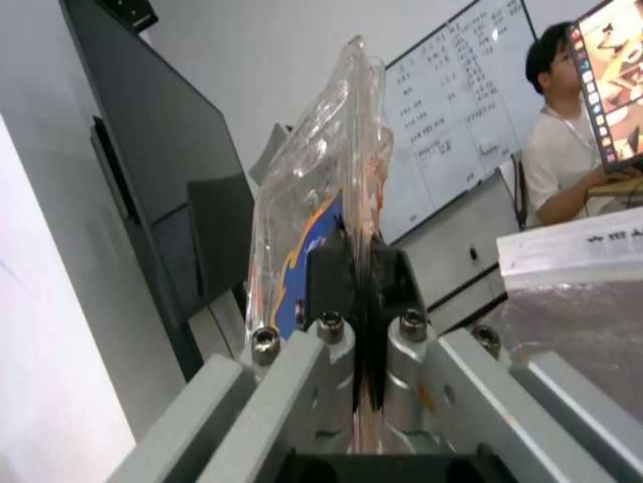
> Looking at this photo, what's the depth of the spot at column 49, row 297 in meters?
0.66
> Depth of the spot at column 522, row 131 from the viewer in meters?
2.78
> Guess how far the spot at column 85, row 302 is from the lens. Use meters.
0.68
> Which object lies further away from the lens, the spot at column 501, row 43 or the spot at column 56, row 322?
spot at column 501, row 43
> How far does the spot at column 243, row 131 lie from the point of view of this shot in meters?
2.87
